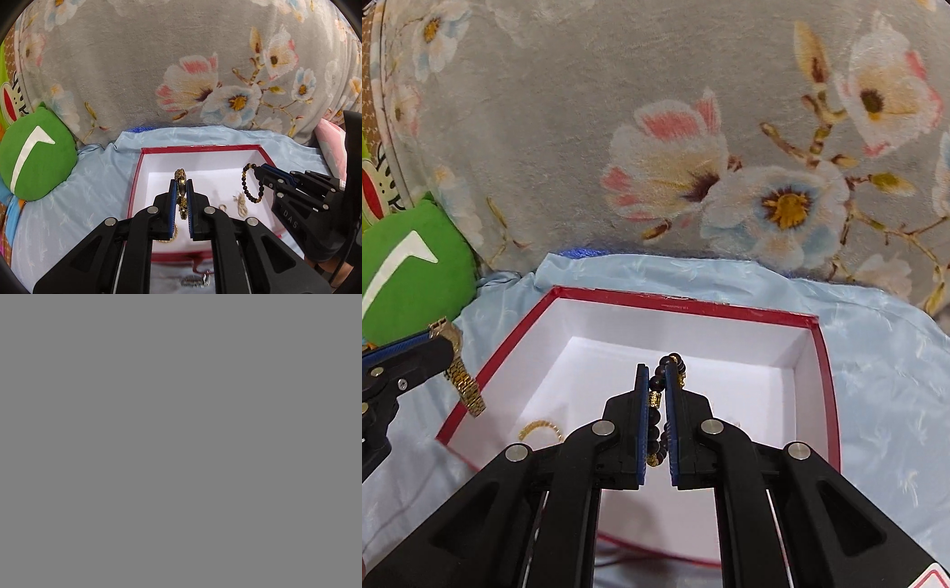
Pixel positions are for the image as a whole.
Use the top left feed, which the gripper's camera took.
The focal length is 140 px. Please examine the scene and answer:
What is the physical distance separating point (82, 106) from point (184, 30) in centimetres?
36.1

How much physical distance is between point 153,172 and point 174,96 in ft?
0.740

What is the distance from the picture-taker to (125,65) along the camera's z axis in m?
0.293

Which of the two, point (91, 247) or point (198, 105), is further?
point (198, 105)

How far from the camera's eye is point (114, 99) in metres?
0.358

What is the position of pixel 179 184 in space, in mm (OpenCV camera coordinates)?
(-1, 32, 115)

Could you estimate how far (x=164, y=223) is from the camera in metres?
0.069

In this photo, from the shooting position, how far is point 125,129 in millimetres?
442

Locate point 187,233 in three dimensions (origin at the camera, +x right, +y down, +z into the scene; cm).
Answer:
(1.4, 18.1, 25.4)

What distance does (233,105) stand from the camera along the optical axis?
420 mm

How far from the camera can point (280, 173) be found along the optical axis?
132 millimetres

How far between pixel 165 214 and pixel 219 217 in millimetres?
31

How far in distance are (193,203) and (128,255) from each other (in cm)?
5.3

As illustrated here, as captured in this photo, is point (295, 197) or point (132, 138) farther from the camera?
point (132, 138)

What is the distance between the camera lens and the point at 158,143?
0.436 metres

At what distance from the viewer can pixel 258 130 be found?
51.3cm

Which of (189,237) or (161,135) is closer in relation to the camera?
(189,237)
